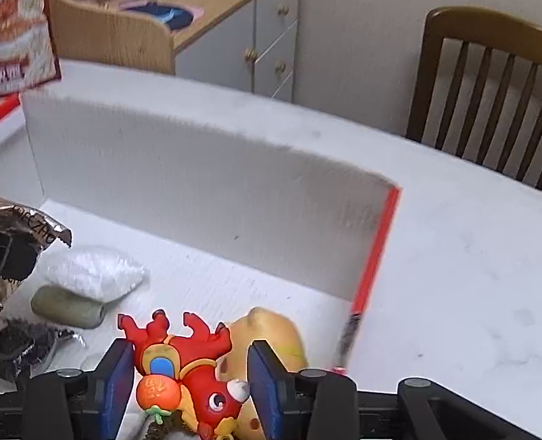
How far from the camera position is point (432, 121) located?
1.027 m

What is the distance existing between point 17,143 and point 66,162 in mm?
42

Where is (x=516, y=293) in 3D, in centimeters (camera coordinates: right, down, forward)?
(20.4, 5.7, 35.3)

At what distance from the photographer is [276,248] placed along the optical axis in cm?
32.5

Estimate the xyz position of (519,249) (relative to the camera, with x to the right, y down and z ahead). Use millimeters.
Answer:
(226, 24, 389)

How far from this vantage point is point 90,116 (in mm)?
310

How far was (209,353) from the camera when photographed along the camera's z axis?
0.128 m

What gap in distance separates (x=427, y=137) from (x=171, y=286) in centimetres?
87.6

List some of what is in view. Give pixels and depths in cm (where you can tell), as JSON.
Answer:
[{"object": "red toy", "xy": [186, 379], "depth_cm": 12.4}, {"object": "yellow toy", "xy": [275, 341]}]

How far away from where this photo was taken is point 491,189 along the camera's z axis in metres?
0.445

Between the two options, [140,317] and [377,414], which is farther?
[140,317]

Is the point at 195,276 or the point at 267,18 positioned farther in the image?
the point at 267,18

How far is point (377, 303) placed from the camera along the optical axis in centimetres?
33.7

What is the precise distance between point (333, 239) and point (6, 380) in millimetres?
223

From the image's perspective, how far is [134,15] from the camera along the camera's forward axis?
1.746 ft

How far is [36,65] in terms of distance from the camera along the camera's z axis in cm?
50.8

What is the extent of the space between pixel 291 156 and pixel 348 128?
23.7cm

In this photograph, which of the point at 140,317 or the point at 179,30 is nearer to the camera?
the point at 140,317
